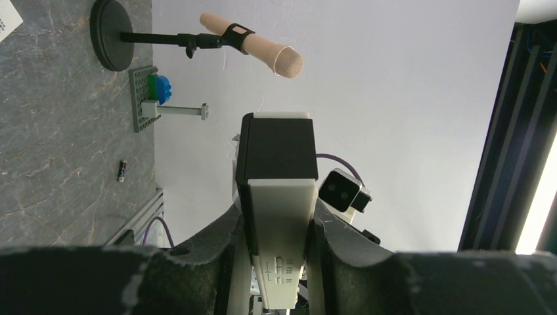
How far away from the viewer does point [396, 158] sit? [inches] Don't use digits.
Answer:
thirty-two inches
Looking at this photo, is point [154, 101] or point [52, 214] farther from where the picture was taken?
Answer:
point [154, 101]
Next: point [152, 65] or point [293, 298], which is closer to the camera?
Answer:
point [293, 298]
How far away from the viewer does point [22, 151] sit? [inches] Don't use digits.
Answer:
thirteen inches
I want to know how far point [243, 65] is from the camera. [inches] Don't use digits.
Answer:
twenty-nine inches
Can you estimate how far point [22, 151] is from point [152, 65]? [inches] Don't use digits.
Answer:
eighteen inches
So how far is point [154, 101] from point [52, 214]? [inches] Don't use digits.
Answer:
twelve inches
